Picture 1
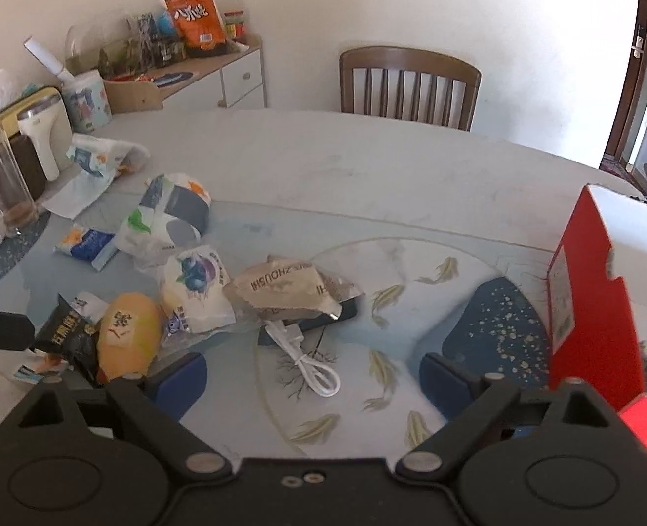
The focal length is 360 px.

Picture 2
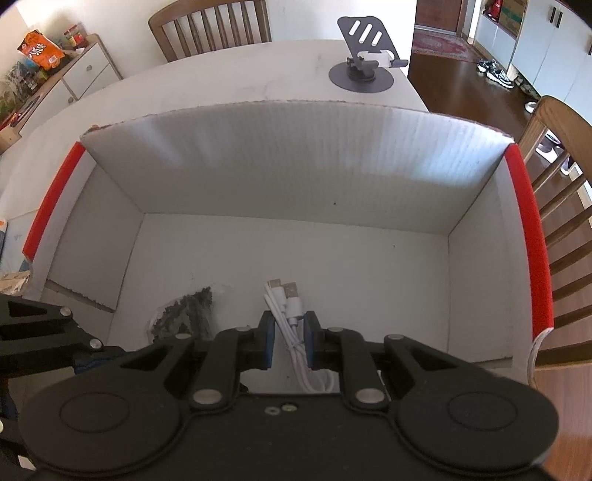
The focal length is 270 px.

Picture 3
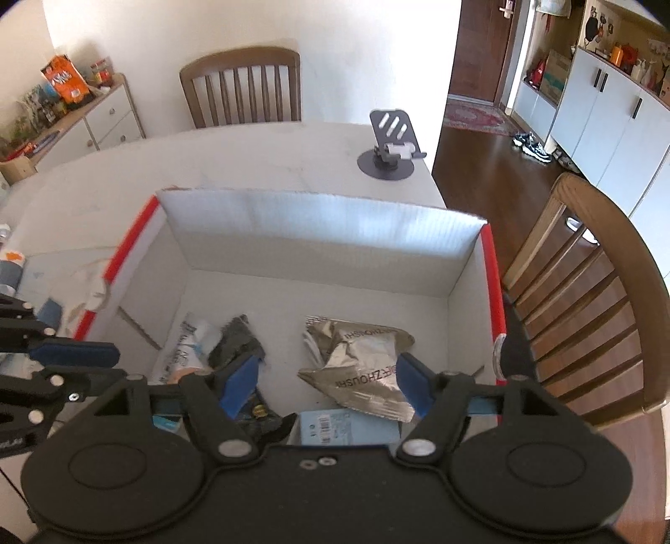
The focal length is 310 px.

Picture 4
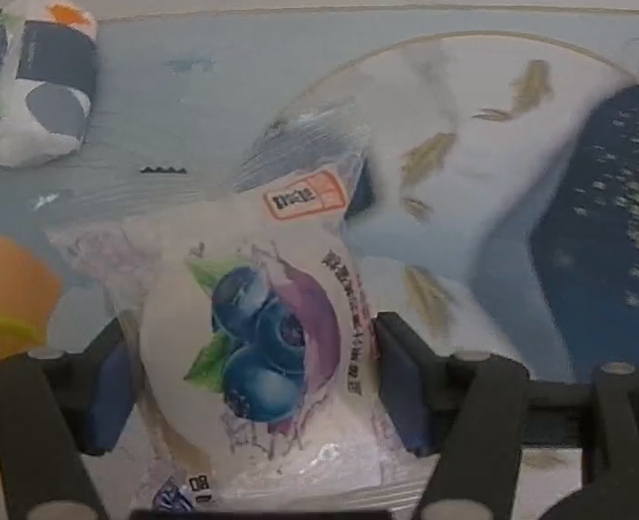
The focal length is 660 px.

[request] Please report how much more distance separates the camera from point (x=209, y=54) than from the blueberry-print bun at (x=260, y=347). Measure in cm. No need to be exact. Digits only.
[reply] 25
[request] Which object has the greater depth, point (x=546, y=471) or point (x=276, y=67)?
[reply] point (x=276, y=67)
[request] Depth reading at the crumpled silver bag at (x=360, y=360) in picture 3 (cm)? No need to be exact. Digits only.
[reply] 21
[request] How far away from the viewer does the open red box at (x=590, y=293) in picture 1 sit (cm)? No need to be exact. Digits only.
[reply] 21
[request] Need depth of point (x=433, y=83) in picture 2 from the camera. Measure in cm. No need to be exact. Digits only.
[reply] 138
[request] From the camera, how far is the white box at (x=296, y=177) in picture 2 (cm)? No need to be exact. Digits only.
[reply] 17
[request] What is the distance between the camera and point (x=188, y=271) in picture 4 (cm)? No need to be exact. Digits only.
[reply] 13
